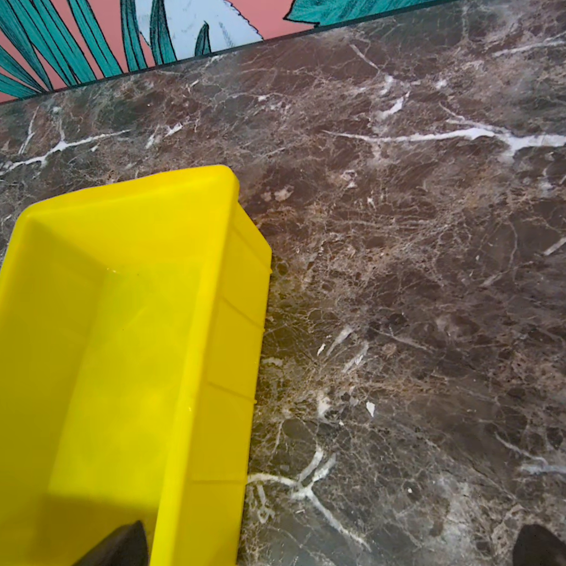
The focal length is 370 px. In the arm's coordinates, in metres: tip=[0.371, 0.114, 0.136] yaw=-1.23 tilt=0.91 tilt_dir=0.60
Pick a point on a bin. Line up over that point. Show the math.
Bin: at (95, 433)
Where the gripper would land: (391, 522)
Offset right in the image ≈ -0.208 m
Offset up in the image ≈ 0.053 m
Image right, in the arm's axes = (cos(yaw), sin(yaw)) = (cos(-1.23), sin(-1.23)) = (0.334, -0.942)
Image up, in the arm's axes = (-sin(yaw), cos(yaw)) = (0.942, 0.334)
Move = offset right × image right + offset up × image up = -0.208 × (0.334, -0.942) + 0.053 × (0.942, 0.334) = (-0.020, 0.214) m
New position = tip + move = (0.371, 0.114) + (-0.020, 0.214) = (0.351, 0.328) m
Distance to move = √((-0.020)² + 0.214²) = 0.215 m
Lined up already (within 0.02 m)? 0.215 ≥ 0.02, so no
